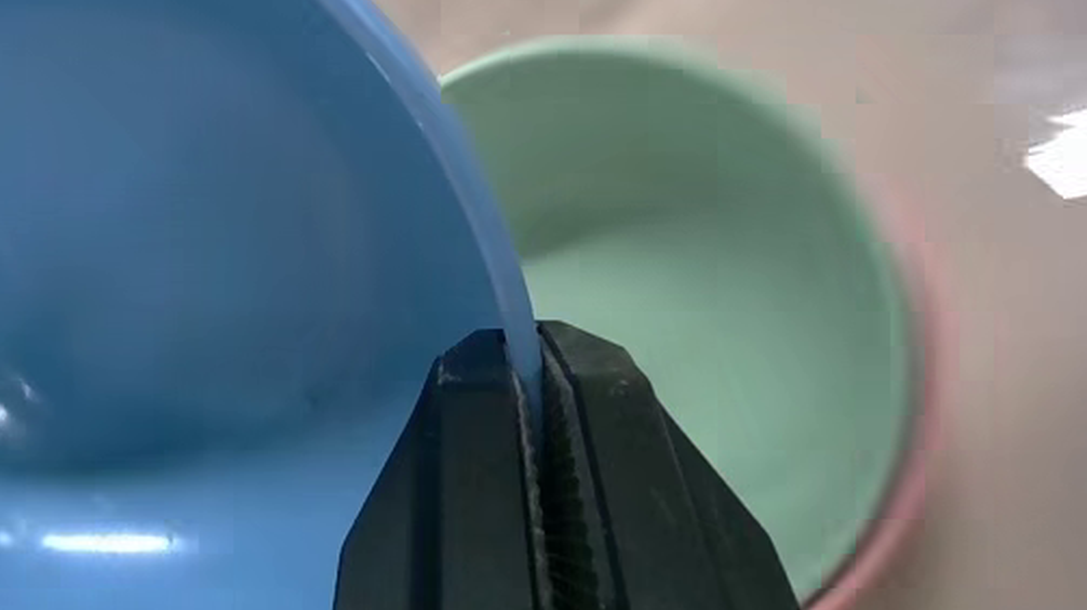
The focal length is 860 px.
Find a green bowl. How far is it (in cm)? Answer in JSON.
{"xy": [701, 280], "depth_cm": 22.3}
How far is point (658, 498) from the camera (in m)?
0.066
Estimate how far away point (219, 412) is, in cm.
14.5
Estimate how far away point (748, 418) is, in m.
0.208
